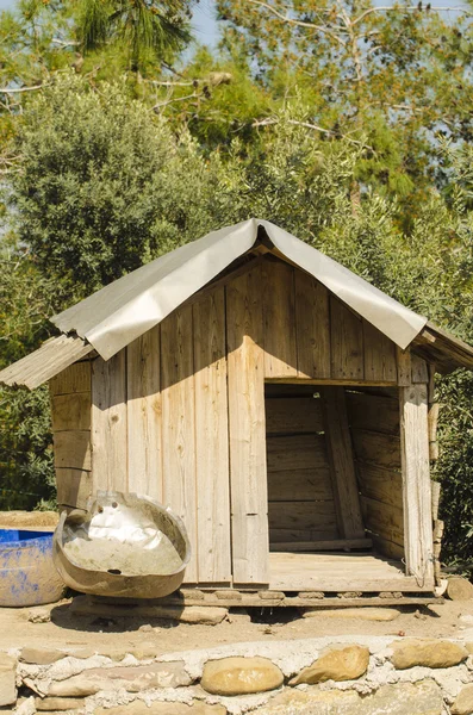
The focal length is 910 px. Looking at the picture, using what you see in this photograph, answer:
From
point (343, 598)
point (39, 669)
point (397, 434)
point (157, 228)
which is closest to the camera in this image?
point (39, 669)

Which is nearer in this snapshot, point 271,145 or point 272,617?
point 272,617

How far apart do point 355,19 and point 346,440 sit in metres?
13.9

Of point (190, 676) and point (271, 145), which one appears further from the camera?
point (271, 145)

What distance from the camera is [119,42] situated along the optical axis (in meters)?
10.8

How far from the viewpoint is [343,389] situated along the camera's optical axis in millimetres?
8758

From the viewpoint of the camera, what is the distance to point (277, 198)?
11.8 meters

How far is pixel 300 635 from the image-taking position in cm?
588

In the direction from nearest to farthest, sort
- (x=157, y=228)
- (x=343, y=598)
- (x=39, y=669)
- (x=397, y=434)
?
(x=39, y=669), (x=343, y=598), (x=397, y=434), (x=157, y=228)

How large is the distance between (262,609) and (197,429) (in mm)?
1338

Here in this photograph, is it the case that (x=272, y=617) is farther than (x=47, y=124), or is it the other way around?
(x=47, y=124)

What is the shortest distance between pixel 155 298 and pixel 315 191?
675 cm

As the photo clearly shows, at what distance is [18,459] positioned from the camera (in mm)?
12727

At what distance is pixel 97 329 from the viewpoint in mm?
5609

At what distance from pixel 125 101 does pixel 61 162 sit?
135cm

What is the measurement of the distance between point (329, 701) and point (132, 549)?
156 centimetres

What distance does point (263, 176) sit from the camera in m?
11.8

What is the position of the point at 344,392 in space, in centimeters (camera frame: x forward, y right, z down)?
(878, 105, 34)

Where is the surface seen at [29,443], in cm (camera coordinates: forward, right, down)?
(1255, -286, 119)

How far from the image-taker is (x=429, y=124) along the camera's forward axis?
18406 millimetres

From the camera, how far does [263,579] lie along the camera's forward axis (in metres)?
6.21

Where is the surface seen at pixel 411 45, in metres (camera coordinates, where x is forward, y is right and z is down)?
(19.61, 3.78, -6.72)

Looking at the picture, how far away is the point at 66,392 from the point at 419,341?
272 centimetres
